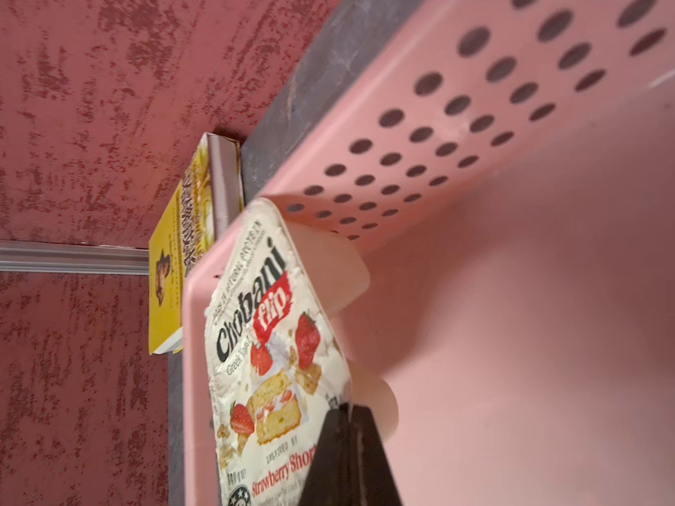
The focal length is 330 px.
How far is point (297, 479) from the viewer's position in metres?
0.114

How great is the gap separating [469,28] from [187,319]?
0.205 metres

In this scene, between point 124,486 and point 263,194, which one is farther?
point 124,486

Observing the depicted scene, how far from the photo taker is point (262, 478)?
5.21 inches

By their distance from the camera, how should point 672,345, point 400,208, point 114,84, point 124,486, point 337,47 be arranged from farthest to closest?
1. point 124,486
2. point 114,84
3. point 337,47
4. point 400,208
5. point 672,345

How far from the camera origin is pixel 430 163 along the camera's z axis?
0.413ft

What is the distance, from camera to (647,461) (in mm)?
100

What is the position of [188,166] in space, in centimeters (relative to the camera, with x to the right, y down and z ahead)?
(-18.0, -9.9, 39.8)

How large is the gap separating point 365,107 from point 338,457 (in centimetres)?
8.7

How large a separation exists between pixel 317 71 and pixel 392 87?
0.197 meters

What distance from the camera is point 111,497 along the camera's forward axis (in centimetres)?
49.9

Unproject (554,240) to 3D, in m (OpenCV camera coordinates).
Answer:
(0.083, -0.005, 0.122)

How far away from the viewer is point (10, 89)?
0.288m

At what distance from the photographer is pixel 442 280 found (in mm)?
158

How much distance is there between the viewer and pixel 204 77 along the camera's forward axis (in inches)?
12.28

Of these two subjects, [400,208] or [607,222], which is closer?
[607,222]

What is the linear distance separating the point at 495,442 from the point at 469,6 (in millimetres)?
146

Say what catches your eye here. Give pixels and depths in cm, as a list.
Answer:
- rectangular strawberry Chobani yogurt (275, 360): 12.8 cm
- pink basket (593, 309): 11.2 cm
